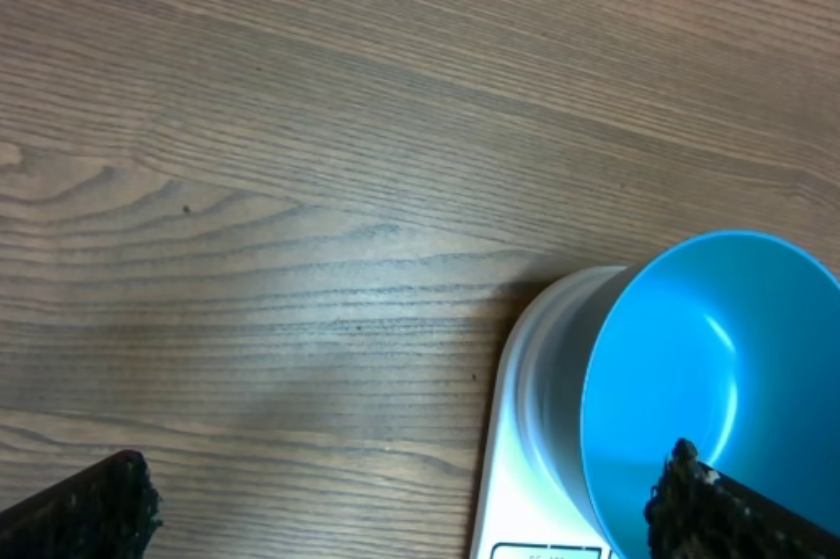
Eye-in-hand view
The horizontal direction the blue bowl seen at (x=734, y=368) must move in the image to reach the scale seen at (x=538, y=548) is left.
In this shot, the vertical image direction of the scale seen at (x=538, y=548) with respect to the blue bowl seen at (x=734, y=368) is down.
